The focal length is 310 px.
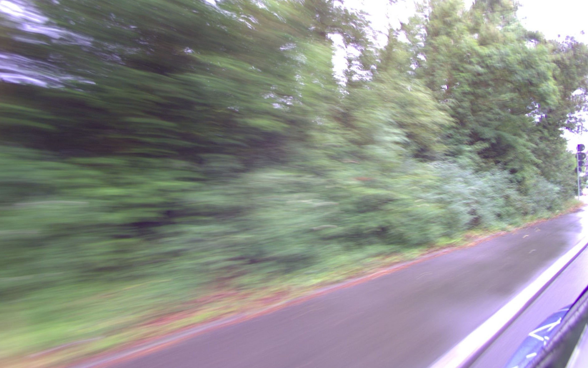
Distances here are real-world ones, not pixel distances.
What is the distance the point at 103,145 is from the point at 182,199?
1.22 metres

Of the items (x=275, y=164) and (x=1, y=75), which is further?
(x=275, y=164)

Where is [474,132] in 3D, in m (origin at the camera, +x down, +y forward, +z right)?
(-2.11, 13.34, 7.73)

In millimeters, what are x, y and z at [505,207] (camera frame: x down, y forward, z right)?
(779, 10806, 7273)

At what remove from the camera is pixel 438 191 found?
7926mm

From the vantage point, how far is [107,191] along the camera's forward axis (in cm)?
333

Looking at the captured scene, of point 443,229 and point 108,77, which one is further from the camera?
point 443,229

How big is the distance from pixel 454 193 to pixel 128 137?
735 cm

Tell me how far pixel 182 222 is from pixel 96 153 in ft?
4.24

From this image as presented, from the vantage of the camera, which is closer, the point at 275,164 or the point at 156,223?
the point at 156,223

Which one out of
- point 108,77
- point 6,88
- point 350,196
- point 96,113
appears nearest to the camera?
point 108,77

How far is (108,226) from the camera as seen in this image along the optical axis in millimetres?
3338

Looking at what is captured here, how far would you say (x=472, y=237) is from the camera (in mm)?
7909

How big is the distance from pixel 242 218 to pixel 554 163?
18.9m

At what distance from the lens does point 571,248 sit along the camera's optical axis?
682cm

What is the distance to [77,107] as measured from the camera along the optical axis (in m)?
4.07

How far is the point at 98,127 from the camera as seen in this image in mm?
4136

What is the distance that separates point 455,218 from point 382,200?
3.17m

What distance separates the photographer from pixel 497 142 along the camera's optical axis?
1318cm

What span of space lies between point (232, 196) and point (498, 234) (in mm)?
8116

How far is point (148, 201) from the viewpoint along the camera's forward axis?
359 cm

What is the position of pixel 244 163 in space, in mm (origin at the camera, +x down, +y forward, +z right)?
(-352, 5528, -886)

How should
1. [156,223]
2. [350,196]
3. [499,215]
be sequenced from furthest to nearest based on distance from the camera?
[499,215]
[350,196]
[156,223]
